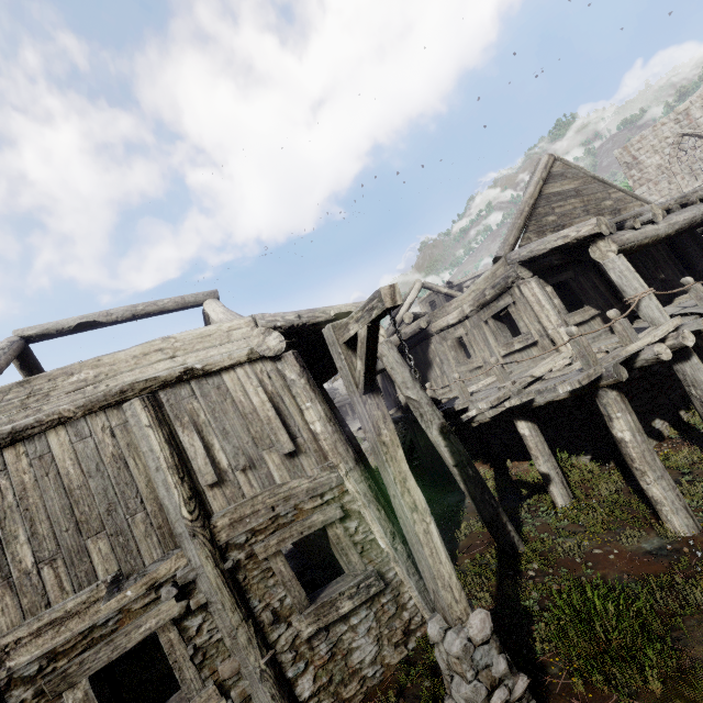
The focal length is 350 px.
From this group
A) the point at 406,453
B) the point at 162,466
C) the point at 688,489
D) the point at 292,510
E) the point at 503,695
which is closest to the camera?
the point at 503,695

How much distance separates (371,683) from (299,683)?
3.47 feet

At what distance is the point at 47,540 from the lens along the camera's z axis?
438cm

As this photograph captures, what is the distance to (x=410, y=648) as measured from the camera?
5355 mm

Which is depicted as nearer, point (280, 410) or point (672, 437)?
point (280, 410)

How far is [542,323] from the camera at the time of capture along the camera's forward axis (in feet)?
30.1

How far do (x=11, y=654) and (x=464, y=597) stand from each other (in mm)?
5056

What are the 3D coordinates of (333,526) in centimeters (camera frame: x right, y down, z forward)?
(-29, 278, 557)

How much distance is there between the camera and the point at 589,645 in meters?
4.01

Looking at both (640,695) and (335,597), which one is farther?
(335,597)

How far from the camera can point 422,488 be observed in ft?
39.8

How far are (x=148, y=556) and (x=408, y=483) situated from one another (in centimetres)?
365

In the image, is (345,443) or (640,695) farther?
(345,443)

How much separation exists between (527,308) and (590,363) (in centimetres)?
383

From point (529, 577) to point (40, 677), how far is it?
22.2ft

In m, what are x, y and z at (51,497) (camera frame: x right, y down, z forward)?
(-3.88, 1.88, 4.54)

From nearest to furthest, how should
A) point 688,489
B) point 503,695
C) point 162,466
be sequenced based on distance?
point 503,695 < point 162,466 < point 688,489

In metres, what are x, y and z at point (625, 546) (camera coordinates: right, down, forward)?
(4.46, 3.17, 5.72)

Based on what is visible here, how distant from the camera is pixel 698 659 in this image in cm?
372

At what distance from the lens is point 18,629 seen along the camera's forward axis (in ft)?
13.0

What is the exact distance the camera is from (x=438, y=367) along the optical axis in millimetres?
13961

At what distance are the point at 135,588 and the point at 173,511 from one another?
94 centimetres

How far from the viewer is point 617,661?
4020 mm
